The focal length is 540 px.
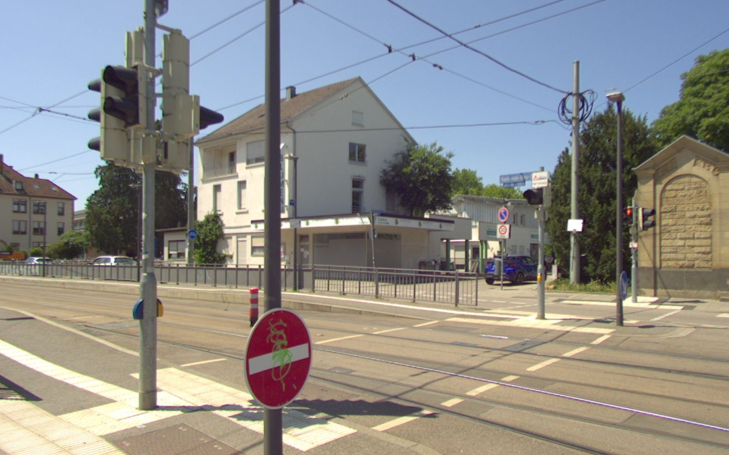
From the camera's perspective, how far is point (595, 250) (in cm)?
2140

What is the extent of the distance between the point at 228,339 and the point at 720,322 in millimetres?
10845

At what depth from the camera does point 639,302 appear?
707 inches

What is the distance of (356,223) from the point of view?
2877 cm

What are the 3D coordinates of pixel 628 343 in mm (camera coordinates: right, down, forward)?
(4464, 1923, 9194)

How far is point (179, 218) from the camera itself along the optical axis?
59.2 meters

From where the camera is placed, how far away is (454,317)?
13044 millimetres

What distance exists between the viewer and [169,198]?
59611mm

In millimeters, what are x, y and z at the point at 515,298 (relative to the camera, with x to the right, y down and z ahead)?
(5578, 2573, 20024)

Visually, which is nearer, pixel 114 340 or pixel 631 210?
pixel 114 340

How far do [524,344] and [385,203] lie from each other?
103 feet

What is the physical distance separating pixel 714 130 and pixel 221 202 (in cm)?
3200

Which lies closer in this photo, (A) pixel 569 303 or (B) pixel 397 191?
(A) pixel 569 303

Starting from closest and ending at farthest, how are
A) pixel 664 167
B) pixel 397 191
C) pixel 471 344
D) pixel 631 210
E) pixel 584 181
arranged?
pixel 471 344 → pixel 664 167 → pixel 631 210 → pixel 584 181 → pixel 397 191

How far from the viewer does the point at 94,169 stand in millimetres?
57582

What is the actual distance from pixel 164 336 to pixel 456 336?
557 cm

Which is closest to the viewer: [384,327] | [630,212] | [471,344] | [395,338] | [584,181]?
[471,344]

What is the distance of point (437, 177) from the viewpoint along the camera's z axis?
39283 mm

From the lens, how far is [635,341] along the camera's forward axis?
949cm

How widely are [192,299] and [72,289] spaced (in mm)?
9615

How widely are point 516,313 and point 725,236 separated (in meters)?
9.16

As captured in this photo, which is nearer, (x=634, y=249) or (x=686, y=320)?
(x=686, y=320)

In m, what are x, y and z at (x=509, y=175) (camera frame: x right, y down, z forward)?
(3.46, -1.20, 13.05)
